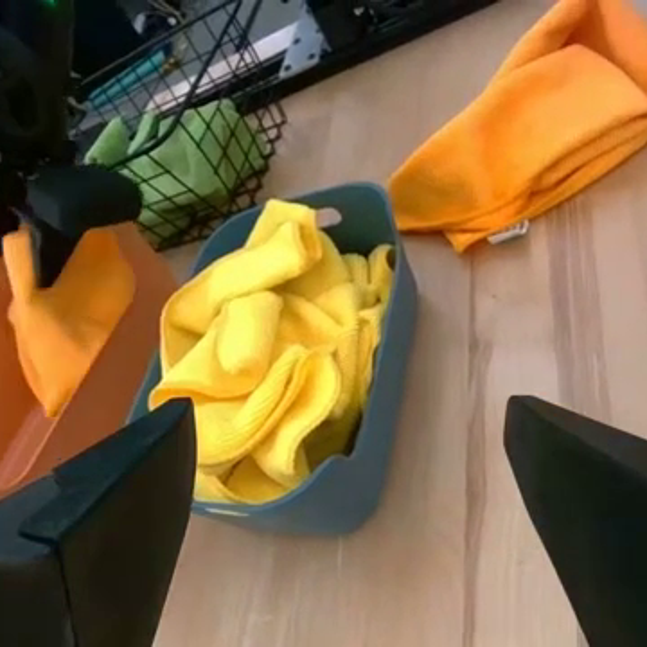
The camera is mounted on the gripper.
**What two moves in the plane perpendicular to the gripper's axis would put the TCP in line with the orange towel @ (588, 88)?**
17.7 cm to the right, 7.4 cm up

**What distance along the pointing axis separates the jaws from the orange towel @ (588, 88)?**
approx. 30.7 cm

